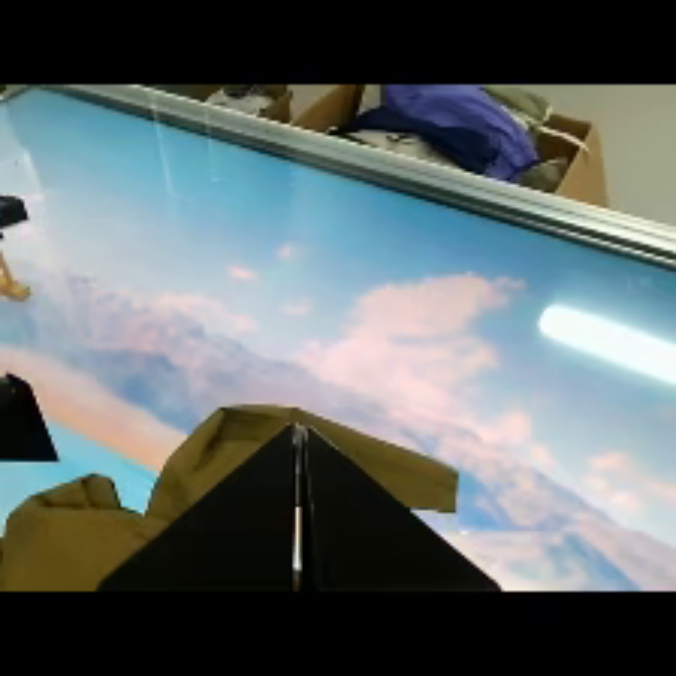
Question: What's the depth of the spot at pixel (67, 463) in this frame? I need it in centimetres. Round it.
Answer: I'd say 69 centimetres.

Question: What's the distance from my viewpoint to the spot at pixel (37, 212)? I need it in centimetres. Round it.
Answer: I'd estimate 99 centimetres.

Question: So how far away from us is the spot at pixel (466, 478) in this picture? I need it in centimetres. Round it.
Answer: 65 centimetres or so.

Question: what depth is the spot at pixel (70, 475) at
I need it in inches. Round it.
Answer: The camera is 27 inches from the spot at pixel (70, 475).

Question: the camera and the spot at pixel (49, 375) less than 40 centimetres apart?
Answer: nope

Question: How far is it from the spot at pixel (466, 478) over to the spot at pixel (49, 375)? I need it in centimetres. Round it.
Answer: Roughly 46 centimetres.

